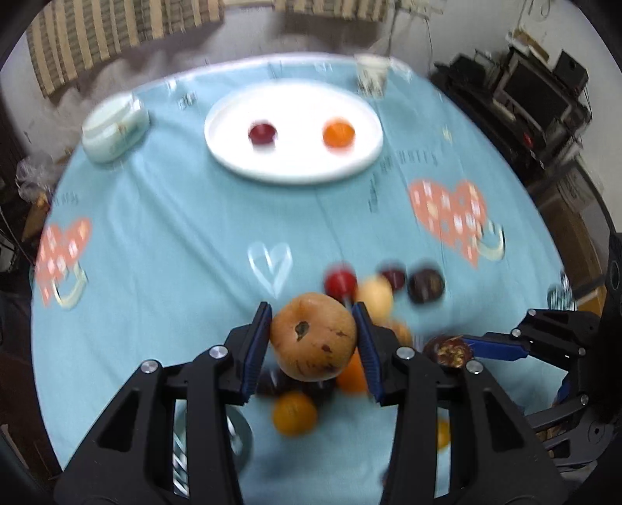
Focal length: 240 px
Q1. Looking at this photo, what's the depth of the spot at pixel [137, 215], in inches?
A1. Approximately 9.4 inches.

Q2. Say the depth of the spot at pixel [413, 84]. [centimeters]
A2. Maybe 45.6 centimeters.

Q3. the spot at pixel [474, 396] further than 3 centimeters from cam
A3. Yes.

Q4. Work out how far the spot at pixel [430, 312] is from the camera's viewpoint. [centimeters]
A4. Its depth is about 22.5 centimeters.

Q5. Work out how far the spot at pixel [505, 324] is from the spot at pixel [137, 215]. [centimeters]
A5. Around 49.0 centimeters, point to point.

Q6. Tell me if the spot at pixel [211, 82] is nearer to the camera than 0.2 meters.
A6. No.

